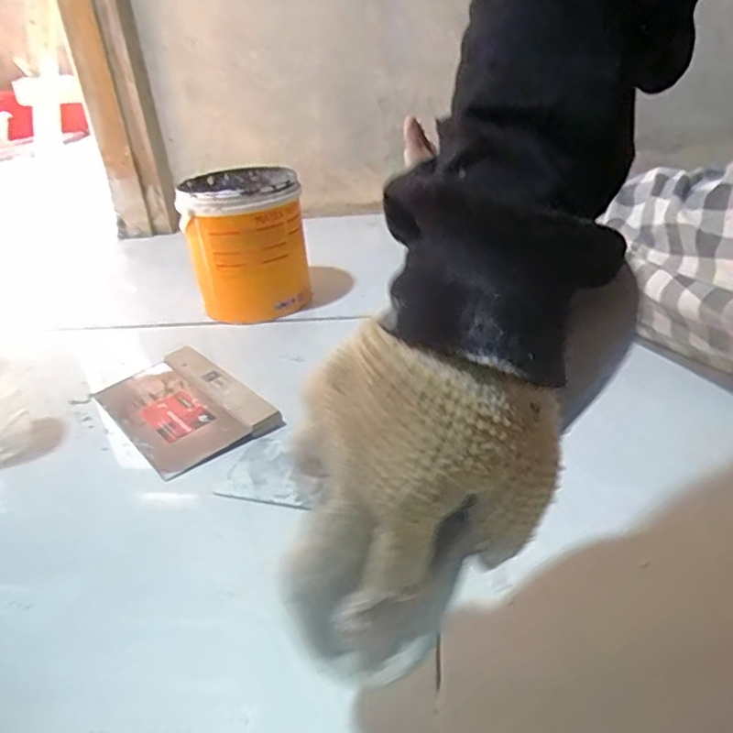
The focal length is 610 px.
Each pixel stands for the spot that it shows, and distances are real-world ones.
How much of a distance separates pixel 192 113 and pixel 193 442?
77.0cm

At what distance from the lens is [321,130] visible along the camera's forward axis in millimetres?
1089

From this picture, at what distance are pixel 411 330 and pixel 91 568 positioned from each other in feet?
1.064

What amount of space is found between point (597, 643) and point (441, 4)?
38.98 inches

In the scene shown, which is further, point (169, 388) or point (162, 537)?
point (169, 388)

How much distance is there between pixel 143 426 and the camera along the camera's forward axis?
0.587 metres

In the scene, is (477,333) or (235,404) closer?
(477,333)

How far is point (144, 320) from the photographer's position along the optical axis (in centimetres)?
112.1

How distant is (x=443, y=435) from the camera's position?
0.223 m

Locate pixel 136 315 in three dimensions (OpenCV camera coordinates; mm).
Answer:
(-418, -93, 1108)

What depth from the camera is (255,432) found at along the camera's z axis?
0.552 meters

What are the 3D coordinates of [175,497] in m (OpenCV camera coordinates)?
(-0.154, 0.105, 0.491)

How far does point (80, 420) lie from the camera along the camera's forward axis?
61.3 cm

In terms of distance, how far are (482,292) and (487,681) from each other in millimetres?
274

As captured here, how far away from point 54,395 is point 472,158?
0.580 m

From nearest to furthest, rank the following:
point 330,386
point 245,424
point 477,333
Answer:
point 477,333 → point 330,386 → point 245,424

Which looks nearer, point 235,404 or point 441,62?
point 235,404

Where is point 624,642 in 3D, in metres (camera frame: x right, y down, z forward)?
(0.158, 0.169, 0.373)

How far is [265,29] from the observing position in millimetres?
1043

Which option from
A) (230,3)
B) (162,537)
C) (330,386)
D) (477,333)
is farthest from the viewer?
(230,3)

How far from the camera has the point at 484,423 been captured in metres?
0.220

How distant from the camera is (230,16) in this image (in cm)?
101.4

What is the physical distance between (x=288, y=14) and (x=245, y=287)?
58.0 cm
